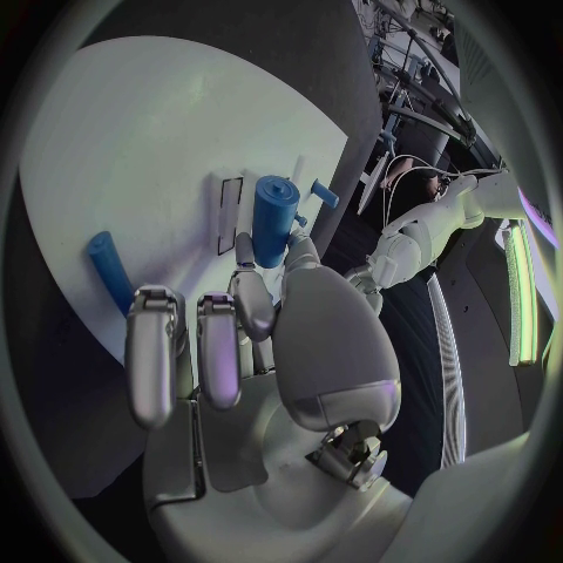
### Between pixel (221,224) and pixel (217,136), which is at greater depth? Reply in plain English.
Pixel (221,224).

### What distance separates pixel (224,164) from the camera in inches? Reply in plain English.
Somewhere near 3.9 inches.

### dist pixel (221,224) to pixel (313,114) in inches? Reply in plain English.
Straight line: 5.7 inches.

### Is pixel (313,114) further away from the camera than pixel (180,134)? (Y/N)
Y

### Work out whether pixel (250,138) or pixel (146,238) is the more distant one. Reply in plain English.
Looks like pixel (250,138).

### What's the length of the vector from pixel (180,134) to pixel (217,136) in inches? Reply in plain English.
approx 1.0 inches

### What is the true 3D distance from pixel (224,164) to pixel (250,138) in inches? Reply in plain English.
Estimated: 1.1 inches.

